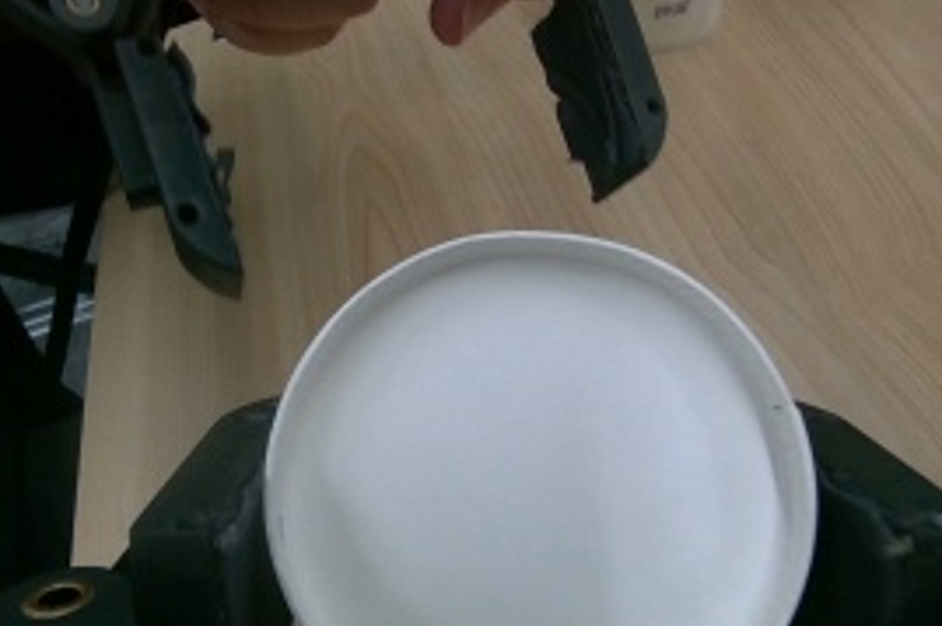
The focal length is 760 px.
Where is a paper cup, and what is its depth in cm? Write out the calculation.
Position in the image: (541, 519)
Endpoints: (267, 501), (814, 501)
Span in the image = 814 - 267 = 547 px
Actual span ≈ 5.5 cm
Depth = focal length * actual span / span in the image = 760 * 5.5 / 547 = 7.6 cm
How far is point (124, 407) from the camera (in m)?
0.29
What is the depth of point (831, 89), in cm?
30.1
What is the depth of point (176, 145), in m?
0.12
